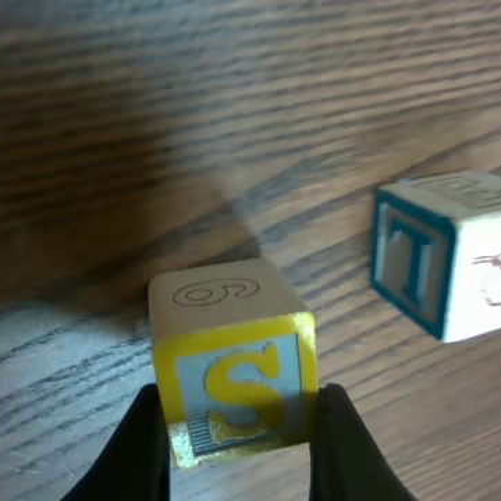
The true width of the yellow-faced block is 29mm.
